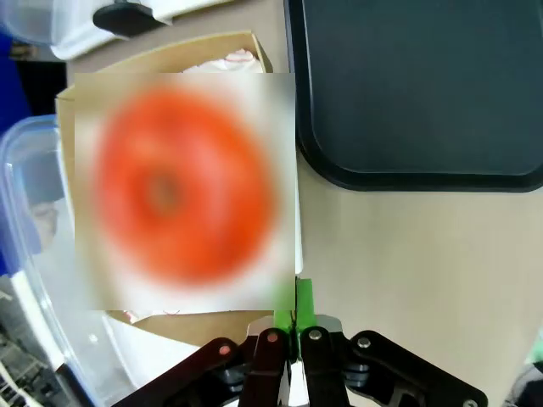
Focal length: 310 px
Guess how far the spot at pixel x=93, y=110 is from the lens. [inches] 4.9 in
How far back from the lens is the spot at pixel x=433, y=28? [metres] 0.207 m
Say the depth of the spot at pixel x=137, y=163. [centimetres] 12.0 cm
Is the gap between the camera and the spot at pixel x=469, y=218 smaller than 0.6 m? yes
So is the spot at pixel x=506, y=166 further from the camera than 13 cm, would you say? yes
